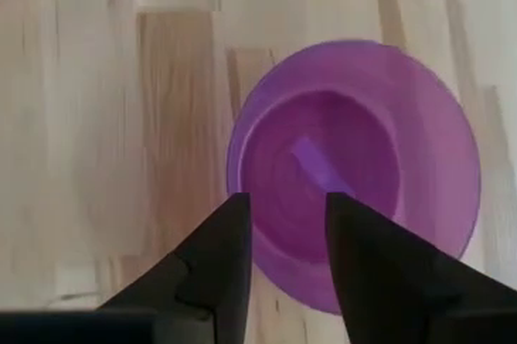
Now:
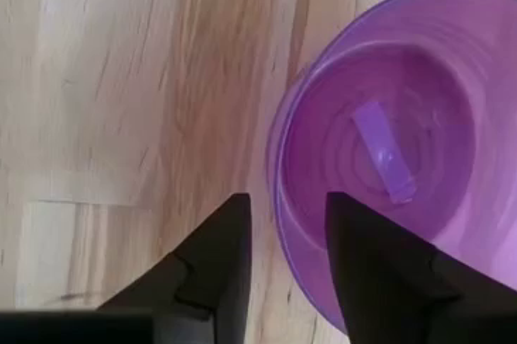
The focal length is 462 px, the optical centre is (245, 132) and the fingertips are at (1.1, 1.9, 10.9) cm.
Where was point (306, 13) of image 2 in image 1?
[238, 84]
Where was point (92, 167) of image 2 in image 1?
[103, 229]
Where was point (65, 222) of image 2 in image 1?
[89, 275]
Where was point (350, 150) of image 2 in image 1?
[295, 178]
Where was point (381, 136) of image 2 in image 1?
[317, 162]
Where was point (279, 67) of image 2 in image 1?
[226, 128]
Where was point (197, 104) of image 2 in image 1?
[171, 170]
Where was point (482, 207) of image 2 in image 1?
[412, 200]
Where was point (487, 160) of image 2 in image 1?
[406, 163]
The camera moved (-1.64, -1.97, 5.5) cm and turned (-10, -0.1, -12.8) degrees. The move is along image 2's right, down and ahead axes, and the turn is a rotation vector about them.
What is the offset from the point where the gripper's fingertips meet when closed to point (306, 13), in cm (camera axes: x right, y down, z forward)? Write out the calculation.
Same point in image 1: (238, 84)
Lens distortion: small
Corrected for the turn = (238, 84) rotated by (10, 0.1, 12.8) degrees = (259, 1)
Disparity in x = 259 - 306 = -47 px
Pixels from centre = 259 - 245 = 14 px
Depth = (focal length * move right - pixels from centre * move ahead) / disparity = (462 * (-1.64) - 14 * 5.5) / (-47) = (-757.68 - 77) / (-47) = -834.68 / (-47) = 17.8 cm
Right of the camera = (x - centre x) * depth / focal length = (306 - 245) * 17.8 / 462 = 2.4 cm
Down from the camera = (y - centre y) * depth / focal length = (13 - 132) * 17.8 / 462 = -4.6 cm
Offset = (right, down, depth) - fingertips = (2.4, -4.6, 17.8) - (1.1, 1.9, 10.9) = (1.3, -6.5, 6.9) cm
Between the fingers? no
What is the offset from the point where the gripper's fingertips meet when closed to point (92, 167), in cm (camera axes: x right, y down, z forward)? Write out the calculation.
Same point in image 1: (103, 229)
Lens distortion: small
Corrected for the turn = (103, 229) rotated by (10, 0.1, 12.8) degrees = (97, 115)
Disparity in y = 115 - 167 = -52 px
Pixels from centre = 115 - 132 = -17 px
Depth = (focal length * move down - pixels from centre * move ahead) / disparity = (462 * (-1.97) - (-17) * 5.5) / (-52) = (-910.14 - (-93.5)) / (-52) = -816.64 / (-52) = 15.7 cm
Right of the camera = (x - centre x) * depth / focal length = (92 - 245) * 15.7 / 462 = -5.2 cm
Down from the camera = (y - centre y) * depth / focal length = (167 - 132) * 15.7 / 462 = 1.2 cm
Offset = (right, down, depth) - fingertips = (-5.2, 1.2, 15.7) - (1.1, 1.9, 10.9) = (-6.3, -0.7, 4.8) cm
Between the fingers? no
